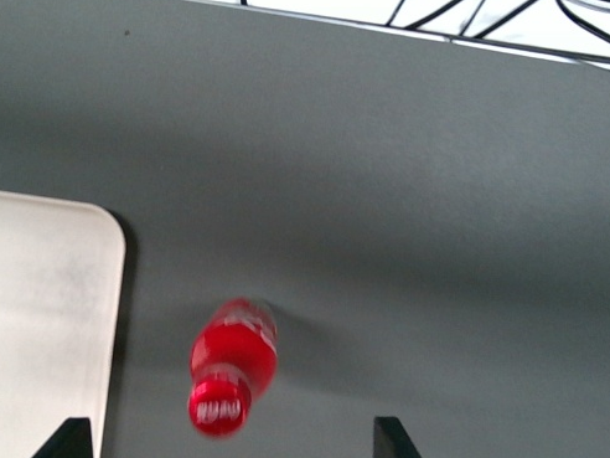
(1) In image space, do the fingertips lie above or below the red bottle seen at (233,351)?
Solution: below
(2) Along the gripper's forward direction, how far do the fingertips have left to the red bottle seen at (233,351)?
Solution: 3.8 inches
